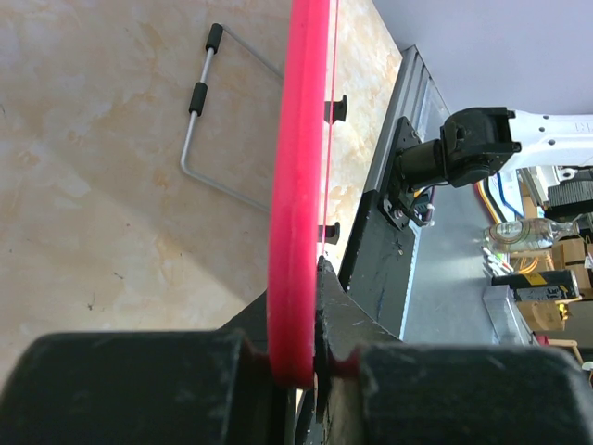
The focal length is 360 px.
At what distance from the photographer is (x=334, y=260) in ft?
1.267

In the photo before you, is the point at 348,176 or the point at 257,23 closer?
the point at 257,23

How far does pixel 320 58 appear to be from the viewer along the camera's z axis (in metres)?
0.067

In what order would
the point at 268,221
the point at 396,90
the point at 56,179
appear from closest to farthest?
the point at 56,179
the point at 268,221
the point at 396,90

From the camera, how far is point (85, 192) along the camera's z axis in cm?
22.0

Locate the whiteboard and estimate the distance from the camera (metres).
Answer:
(507,195), 0.903 metres

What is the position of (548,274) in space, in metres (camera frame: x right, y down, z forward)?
(0.484, 0.101, 0.699)

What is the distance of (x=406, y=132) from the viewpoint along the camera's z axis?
0.574 m

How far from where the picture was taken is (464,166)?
446 millimetres

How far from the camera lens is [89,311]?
0.210 metres

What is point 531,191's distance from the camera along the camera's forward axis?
138.9 centimetres

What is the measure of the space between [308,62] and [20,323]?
0.207 meters

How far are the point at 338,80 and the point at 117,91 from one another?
29.8 centimetres

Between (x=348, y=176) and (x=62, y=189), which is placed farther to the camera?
(x=348, y=176)

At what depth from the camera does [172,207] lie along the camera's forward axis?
10.32 inches

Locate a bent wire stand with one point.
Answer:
(198, 111)

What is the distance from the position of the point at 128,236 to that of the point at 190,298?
61mm

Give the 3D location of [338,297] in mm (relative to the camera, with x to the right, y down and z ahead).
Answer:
(11, 21, 104)

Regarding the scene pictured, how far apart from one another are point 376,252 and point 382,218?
5.1 cm
